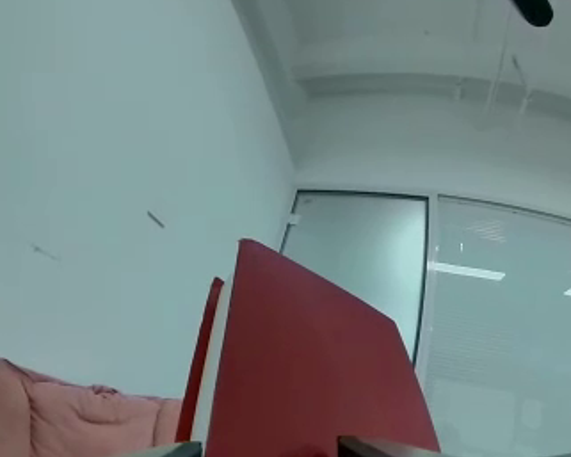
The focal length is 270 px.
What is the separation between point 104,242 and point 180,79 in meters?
0.677

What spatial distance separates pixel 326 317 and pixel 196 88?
116.0 cm

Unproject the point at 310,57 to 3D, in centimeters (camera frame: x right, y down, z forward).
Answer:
(21.4, -142.9, 218.2)

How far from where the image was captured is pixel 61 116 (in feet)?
1.820

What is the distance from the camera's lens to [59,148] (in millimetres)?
555

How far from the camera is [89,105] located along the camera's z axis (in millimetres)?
629

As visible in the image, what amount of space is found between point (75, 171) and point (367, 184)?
1667 mm

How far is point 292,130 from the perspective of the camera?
2.414 metres

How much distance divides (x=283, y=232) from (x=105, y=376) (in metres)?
1.394

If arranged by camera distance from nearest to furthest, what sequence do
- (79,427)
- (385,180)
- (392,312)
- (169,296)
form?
(79,427)
(169,296)
(392,312)
(385,180)

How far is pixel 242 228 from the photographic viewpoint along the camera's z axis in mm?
1383

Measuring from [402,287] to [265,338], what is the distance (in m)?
1.473

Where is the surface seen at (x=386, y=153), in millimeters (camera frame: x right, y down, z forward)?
(738, -567, 1981)

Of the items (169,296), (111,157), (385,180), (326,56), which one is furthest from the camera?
(326,56)

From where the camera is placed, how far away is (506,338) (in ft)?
3.632

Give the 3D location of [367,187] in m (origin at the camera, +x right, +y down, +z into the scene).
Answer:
(0.550, -0.287, 1.841)

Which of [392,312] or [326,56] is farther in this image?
[326,56]

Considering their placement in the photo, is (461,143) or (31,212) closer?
(31,212)

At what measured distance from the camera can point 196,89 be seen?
1.049m

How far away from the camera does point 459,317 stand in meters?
1.235

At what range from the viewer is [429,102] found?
222.5 centimetres

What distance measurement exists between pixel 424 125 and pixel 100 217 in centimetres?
227.2

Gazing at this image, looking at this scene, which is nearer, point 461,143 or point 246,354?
point 246,354
